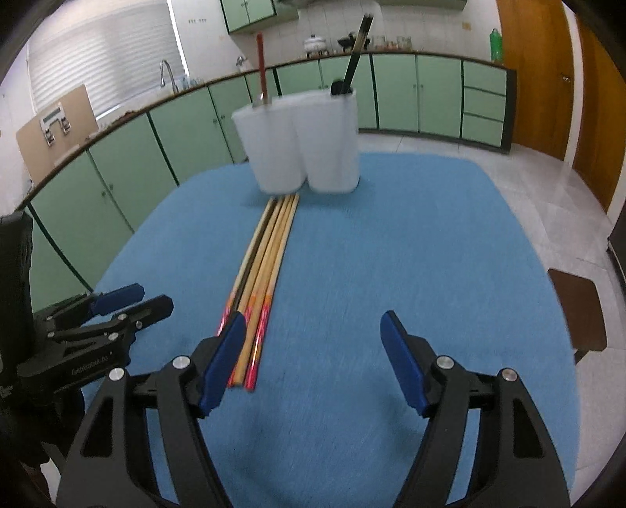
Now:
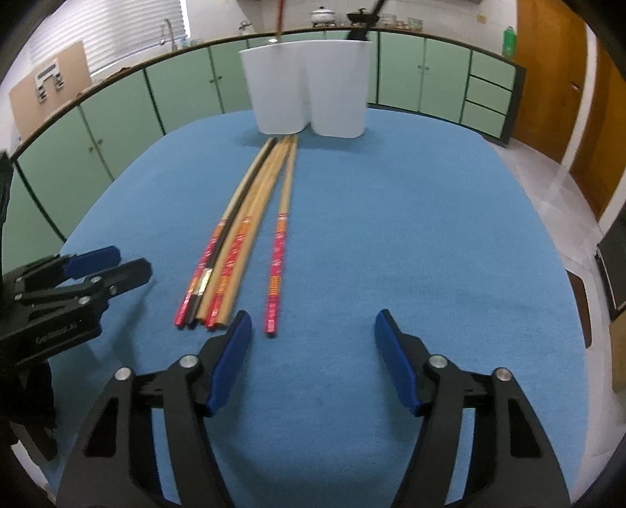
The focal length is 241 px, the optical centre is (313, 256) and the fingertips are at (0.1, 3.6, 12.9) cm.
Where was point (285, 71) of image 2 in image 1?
[278, 133]
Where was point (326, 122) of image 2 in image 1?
[321, 179]
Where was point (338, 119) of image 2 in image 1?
[332, 175]
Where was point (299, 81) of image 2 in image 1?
[292, 141]
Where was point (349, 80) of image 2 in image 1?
[337, 137]
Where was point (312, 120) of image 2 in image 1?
[308, 177]
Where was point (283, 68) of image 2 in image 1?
[276, 131]
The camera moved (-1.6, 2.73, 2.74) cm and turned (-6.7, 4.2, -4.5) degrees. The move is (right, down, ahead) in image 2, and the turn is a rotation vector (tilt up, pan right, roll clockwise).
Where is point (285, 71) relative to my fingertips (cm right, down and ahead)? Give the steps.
Match in image 1: (278, 133)
Lens distortion: too large to triangulate
Depth ≈ 20.7 cm
Right of the camera ≈ -3.2 cm
Down from the camera ≈ -20.4 cm
Offset = (right, down, depth) - fingertips = (-3.2, -20.4, 20.7) - (0.1, 3.6, 12.9) = (-3.3, -24.0, 7.8) cm
Between the fingers? no
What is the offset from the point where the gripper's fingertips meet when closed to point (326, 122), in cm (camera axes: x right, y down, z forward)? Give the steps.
Match in image 1: (321, 179)
Lens distortion: too large to triangulate
Depth ≈ 25.1 cm
Right of the camera ≈ 1.5 cm
Down from the camera ≈ -15.8 cm
Offset = (right, down, depth) - fingertips = (1.5, -15.8, 25.1) - (0.1, 3.6, 12.9) = (1.4, -19.4, 12.2) cm
Between the fingers? no
